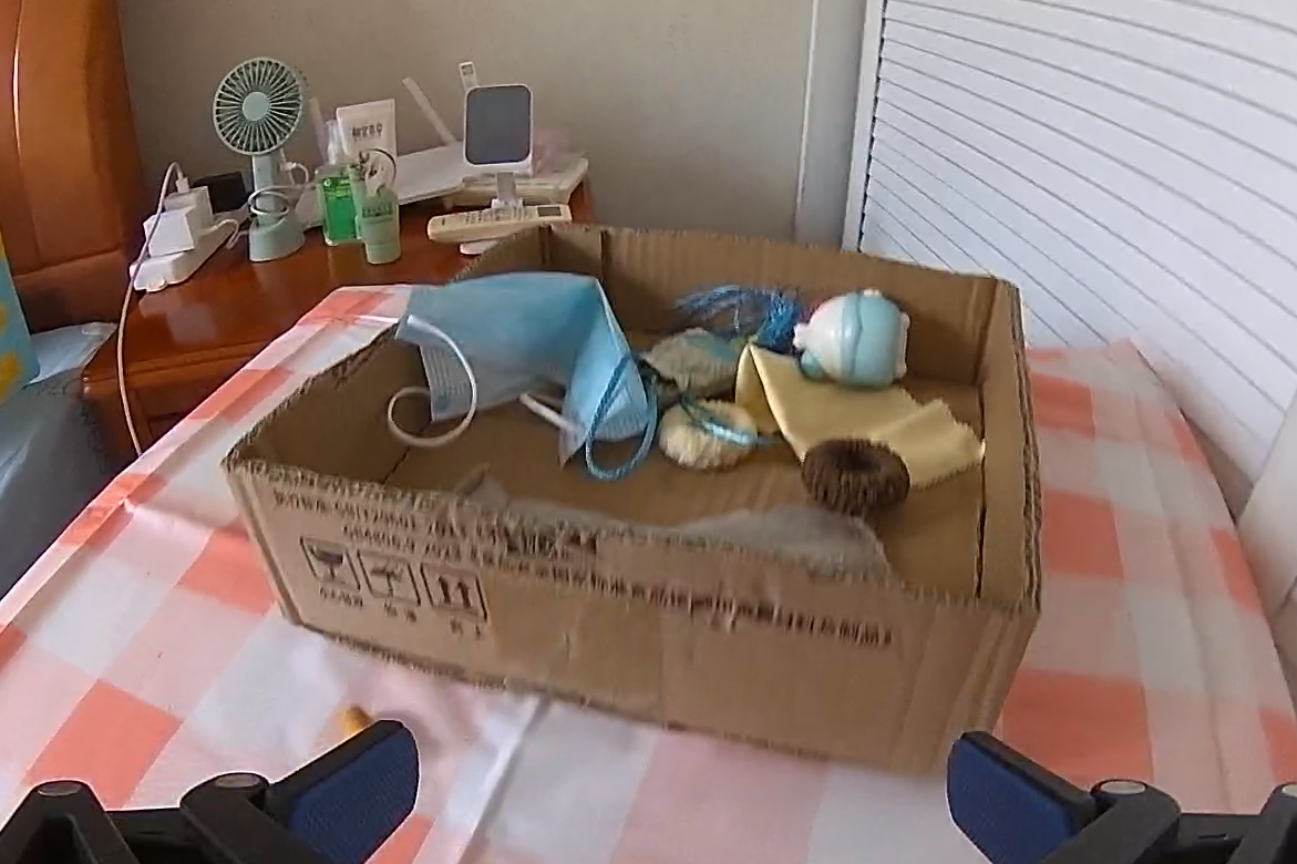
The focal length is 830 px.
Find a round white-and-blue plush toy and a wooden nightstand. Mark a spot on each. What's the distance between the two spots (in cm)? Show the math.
Round white-and-blue plush toy: at (856, 341), depth ≈ 37.0 cm
Wooden nightstand: at (269, 292), depth ≈ 67.0 cm
Difference in the image plane ≈ 48.4 cm
Depth difference = 67.0 − 37.0 = 30.0 cm
Distance = √(difference in the image plane² + depth difference²) = √(48.4² + 30.0²) = 56.9 cm
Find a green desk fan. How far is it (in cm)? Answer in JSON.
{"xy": [261, 114], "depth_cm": 66.1}
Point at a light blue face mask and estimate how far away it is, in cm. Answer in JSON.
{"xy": [536, 337], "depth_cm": 35.7}
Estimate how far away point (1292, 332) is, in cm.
34.0
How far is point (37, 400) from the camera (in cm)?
58.8
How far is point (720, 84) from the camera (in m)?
0.893
